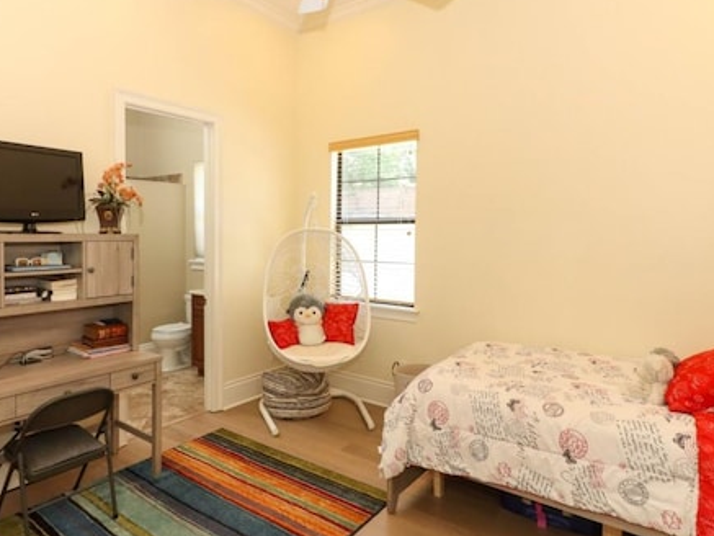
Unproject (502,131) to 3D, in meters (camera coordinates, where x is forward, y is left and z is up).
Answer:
(3.32, -0.95, 0.92)

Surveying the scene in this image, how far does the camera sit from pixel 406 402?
246 cm

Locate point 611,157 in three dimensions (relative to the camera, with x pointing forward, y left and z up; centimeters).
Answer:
(300, -148, 66)

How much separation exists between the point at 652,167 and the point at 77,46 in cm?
335

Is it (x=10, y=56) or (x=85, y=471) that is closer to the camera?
(x=10, y=56)

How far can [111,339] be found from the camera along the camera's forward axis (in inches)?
105

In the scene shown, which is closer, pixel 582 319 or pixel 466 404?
pixel 466 404

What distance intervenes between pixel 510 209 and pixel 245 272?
2029 mm

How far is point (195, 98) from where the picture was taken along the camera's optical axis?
3308 mm

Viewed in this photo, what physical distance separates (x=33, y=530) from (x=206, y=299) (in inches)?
71.9

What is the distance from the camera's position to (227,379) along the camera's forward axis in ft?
12.3

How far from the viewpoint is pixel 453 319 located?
359 cm

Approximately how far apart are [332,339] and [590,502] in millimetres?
2077

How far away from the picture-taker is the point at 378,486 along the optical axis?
275 cm

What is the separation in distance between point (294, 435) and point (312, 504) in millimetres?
824

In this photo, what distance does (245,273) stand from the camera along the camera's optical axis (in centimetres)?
386

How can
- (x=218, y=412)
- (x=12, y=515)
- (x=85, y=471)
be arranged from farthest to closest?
(x=218, y=412) > (x=85, y=471) > (x=12, y=515)

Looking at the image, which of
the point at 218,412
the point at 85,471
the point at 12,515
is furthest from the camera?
the point at 218,412

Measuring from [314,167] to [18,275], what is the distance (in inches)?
99.5

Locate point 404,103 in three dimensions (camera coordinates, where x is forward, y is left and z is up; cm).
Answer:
(369, -35, 125)

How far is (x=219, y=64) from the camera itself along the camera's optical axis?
3475 millimetres

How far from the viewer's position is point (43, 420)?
1991mm

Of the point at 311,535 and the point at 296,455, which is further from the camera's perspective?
the point at 296,455
